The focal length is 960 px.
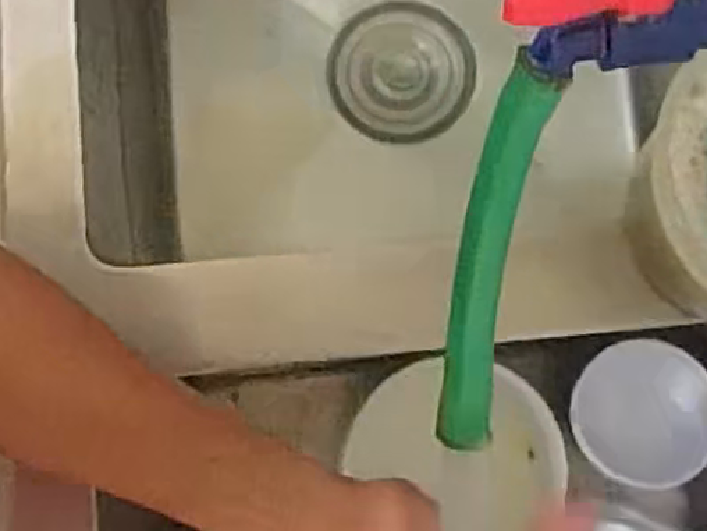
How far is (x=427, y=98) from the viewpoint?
0.802 m

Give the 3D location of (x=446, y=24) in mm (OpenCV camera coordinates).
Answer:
(79, -205, 796)

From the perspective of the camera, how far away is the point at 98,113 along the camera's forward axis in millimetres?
696

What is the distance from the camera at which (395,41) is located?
2.636 feet

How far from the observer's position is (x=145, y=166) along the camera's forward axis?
696mm

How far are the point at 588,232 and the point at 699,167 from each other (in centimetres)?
22.7

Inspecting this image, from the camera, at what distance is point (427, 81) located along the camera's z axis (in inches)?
31.58

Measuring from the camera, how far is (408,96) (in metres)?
0.806

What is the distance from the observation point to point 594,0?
28.9 centimetres

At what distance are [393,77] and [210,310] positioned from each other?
334 millimetres

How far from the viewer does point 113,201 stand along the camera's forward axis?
68.0 cm

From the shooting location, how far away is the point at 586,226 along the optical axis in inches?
27.33

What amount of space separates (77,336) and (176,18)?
439mm

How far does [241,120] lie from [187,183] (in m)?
0.074

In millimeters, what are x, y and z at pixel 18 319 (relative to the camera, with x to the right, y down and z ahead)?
(-139, 21, 403)

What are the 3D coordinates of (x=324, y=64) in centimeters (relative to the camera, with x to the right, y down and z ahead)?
(-2.4, -17.4, 81.2)
